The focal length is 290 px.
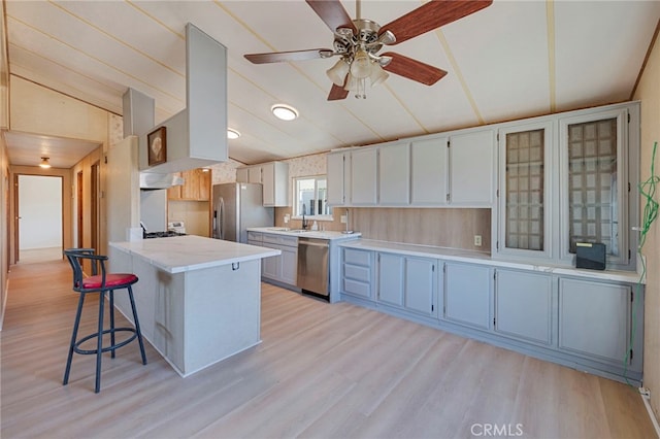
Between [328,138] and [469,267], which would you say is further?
[328,138]

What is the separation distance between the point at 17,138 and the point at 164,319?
3840 millimetres

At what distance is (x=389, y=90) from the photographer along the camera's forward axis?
2.80m

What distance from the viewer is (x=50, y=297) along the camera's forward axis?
404 centimetres

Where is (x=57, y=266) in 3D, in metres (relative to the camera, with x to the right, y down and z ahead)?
(-5.70, 0.98, 6.07)

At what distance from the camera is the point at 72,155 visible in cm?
528

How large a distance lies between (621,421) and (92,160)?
23.2ft

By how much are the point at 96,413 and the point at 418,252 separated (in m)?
2.94

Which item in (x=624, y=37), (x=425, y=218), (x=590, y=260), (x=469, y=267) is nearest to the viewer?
(x=624, y=37)

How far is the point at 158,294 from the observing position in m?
2.56

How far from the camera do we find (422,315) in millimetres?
3232

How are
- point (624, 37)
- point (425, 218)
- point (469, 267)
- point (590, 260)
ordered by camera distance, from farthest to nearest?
point (425, 218) → point (469, 267) → point (590, 260) → point (624, 37)

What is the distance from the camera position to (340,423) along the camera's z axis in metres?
1.74

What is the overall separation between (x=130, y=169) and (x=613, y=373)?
16.3 ft

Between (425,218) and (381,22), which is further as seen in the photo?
(425,218)

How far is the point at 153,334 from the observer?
2652mm

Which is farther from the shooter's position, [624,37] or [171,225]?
[171,225]

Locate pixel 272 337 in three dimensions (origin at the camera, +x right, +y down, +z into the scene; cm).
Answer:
(-56, 117, 287)

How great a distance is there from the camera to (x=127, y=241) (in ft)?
11.4

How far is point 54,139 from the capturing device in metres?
4.00

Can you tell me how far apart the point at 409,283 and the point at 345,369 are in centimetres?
134

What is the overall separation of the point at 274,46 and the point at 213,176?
3860mm

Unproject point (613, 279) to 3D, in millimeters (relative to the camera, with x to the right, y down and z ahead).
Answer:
(2092, 446, 2148)
